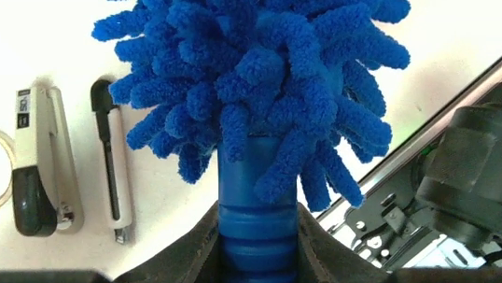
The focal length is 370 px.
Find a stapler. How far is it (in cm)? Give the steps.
Location: (48, 204)
Edge pixels: (37, 84), (50, 235)
Apparent span = √((50 − 37)² + (235 − 84)²) = 152 px
True span ≈ 14.8 cm
Depth = focal length × true span / apparent span = 370 × 14.8 / 152 = 36.0 cm
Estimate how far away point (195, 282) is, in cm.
7.0
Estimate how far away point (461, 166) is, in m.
0.219
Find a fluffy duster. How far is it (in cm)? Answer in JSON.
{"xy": [255, 38], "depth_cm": 9.6}
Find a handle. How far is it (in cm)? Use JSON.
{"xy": [258, 232], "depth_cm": 10.5}
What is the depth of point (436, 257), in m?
0.343
